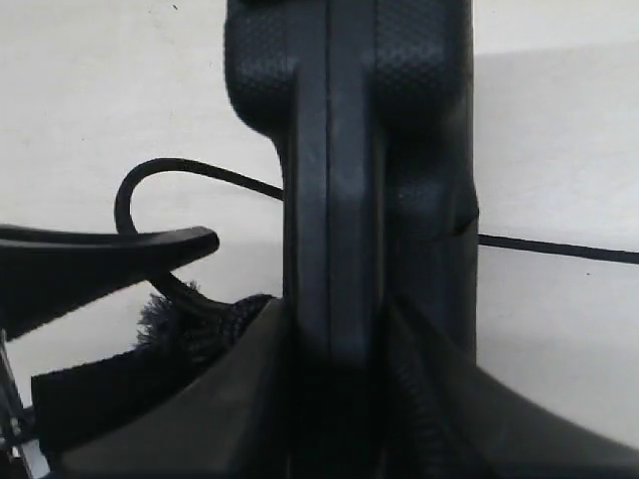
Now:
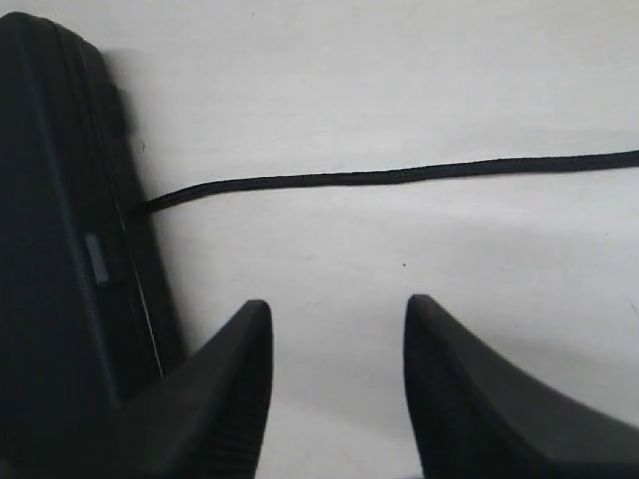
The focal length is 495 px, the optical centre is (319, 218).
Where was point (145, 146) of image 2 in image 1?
hidden
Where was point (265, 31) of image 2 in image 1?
hidden
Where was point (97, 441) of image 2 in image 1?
on the gripper
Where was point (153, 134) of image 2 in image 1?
hidden
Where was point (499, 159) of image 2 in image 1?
out of view
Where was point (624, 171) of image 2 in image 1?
out of view
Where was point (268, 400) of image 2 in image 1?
on the gripper
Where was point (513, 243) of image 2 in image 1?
out of view
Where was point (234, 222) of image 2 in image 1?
hidden
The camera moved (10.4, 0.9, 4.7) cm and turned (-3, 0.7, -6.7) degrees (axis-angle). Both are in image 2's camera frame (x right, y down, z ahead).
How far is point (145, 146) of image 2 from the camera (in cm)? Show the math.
Match in image 1: hidden, so can't triangulate
Depth by eye ≈ 29.5 cm
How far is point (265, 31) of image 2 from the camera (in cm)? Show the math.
Match in image 1: hidden, so can't triangulate
Depth by eye ≈ 27.7 cm
